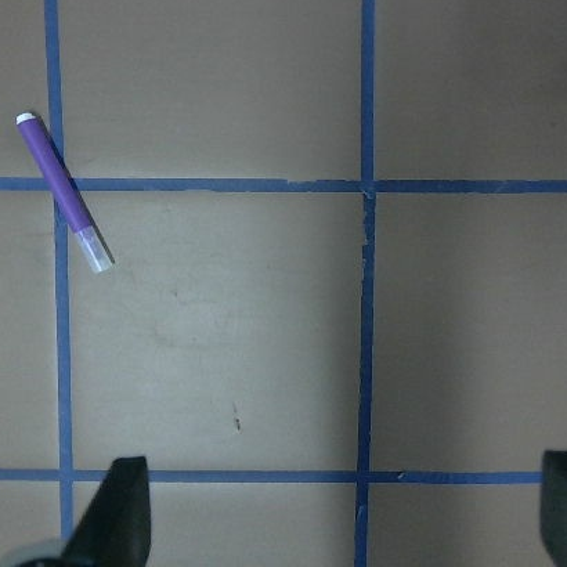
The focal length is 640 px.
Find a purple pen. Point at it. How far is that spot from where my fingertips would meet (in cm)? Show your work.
Where the fingertips would meet: pixel (341, 467), depth: about 16.0 cm
Purple pen: pixel (31, 127), depth: about 48.9 cm
Forward = object depth - fingertip depth = 48.9 - 16.0 = 32.9 cm
Right of the fingertips: about -21.1 cm
Down from the fingertips: about -14.1 cm
Total distance = sqrt(forward^2 + right^2 + down^2) = sqrt(32.9^2 + (-21.1)^2 + (-14.1)^2) = 41.6 cm
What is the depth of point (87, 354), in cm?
51.8
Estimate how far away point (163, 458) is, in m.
0.528
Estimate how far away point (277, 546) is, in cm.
53.8
